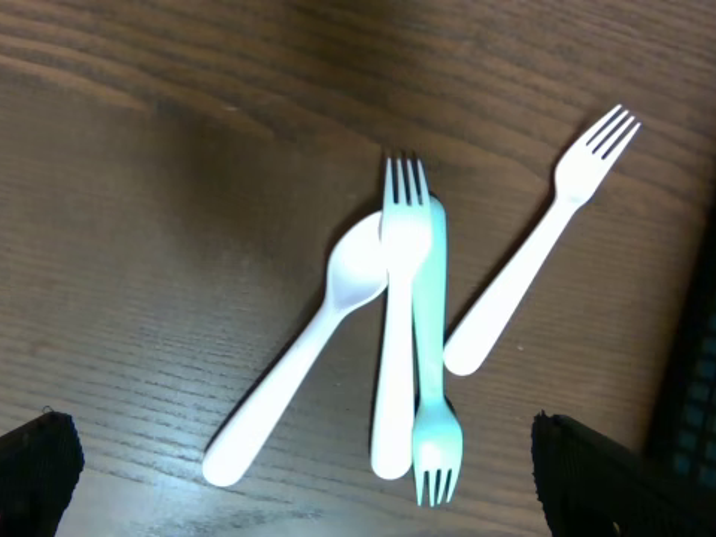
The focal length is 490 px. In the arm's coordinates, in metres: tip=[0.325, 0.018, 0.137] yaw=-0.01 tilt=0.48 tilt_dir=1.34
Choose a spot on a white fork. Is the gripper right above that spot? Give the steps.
White fork: pixel (589, 157)
Where the gripper would land: (263, 339)
Gap right in the picture ≈ 0.170 m
Gap up in the picture ≈ 0.097 m
Picture right, in the arm's axes = (cos(yaw), sin(yaw)) = (cos(-0.01), sin(-0.01)) = (1.000, -0.010)
Picture up, in the arm's axes = (-sin(yaw), cos(yaw)) = (0.010, 1.000)
Move = gap right × picture right + gap up × picture up = 0.170 × (1.000, -0.010) + 0.097 × (0.010, 1.000) = (0.171, 0.095) m
Goal = tip + move = (0.325, 0.018) + (0.171, 0.095) = (0.496, 0.113) m
Length of the move = √(0.171² + 0.095²) = 0.196 m
Lined up (within 0.02 m)? 0.196 ≥ 0.02, so no
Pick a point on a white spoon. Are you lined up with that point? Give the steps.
White spoon: pixel (358, 266)
Where the gripper would land: (263, 339)
Gap right in the picture ≈ 0.046 m
Gap up in the picture ≈ 0.037 m
Picture right, in the arm's axes = (cos(yaw), sin(yaw)) = (cos(-0.01), sin(-0.01)) = (1.000, -0.010)
Picture up, in the arm's axes = (-sin(yaw), cos(yaw)) = (0.010, 1.000)
Move = gap right × picture right + gap up × picture up = 0.046 × (1.000, -0.010) + 0.037 × (0.010, 1.000) = (0.046, 0.037) m
Goal = tip + move = (0.325, 0.018) + (0.046, 0.037) = (0.371, 0.055) m
Length of the move = √(0.046² + 0.037²) = 0.059 m
Lined up (within 0.02 m)? 0.059 ≥ 0.02, so no
